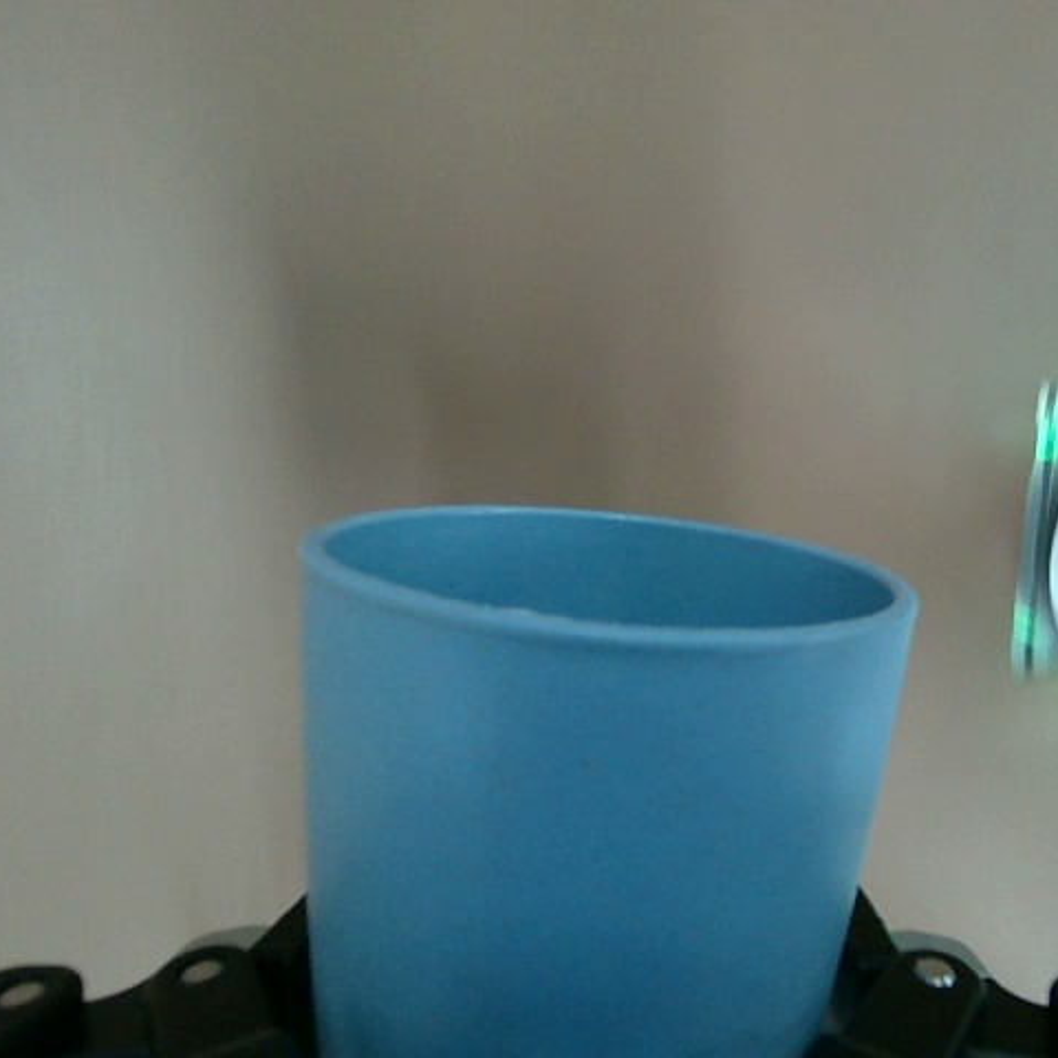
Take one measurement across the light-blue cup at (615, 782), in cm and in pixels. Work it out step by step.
Real span ≈ 7.2 cm
Edges: (307, 782), (878, 782)
Apparent span = 878 - 307 = 571 px
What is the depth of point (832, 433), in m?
0.481
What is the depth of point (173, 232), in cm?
32.9
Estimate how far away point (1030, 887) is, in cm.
65.4
